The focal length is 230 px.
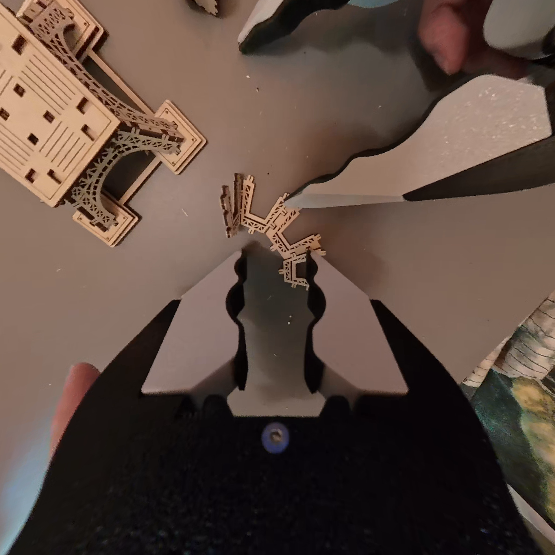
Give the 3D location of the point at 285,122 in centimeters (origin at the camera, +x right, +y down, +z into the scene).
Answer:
(0.4, -8.5, 12.9)

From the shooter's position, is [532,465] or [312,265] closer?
[312,265]

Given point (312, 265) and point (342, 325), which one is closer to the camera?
point (342, 325)

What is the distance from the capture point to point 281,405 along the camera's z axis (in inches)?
8.13

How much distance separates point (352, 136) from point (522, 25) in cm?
7.0

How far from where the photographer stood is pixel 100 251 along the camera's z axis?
0.142 meters

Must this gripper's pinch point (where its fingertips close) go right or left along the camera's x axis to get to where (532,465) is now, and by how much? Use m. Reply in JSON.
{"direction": "right", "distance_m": 0.240}

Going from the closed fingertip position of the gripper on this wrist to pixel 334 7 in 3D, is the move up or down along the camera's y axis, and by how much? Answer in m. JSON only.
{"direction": "up", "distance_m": 0.089}

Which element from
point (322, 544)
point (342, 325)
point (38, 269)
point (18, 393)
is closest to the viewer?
point (322, 544)

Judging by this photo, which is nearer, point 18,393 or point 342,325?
point 342,325

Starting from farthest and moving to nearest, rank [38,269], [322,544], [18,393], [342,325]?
[18,393] > [38,269] > [342,325] > [322,544]

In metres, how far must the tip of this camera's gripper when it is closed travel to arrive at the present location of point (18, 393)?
0.216

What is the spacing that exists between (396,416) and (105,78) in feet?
0.595

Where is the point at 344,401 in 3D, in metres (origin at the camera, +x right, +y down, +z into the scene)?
(0.017, 0.032, 0.060)

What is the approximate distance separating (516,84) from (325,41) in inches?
3.68

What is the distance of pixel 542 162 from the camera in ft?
0.226

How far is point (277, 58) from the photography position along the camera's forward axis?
0.118m

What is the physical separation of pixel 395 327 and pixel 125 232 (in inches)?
5.81

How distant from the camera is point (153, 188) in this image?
0.133m

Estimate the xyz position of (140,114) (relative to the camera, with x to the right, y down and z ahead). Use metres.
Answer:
(-0.062, -0.073, 0.105)

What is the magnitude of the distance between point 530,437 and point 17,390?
0.439 metres

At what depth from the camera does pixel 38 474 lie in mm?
203

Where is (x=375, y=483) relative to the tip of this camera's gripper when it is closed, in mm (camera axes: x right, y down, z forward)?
(18, 53, -109)

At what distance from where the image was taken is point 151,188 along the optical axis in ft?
0.436

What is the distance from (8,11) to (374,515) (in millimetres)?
170

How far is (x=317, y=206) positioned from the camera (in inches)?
4.87

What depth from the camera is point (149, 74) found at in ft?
0.375
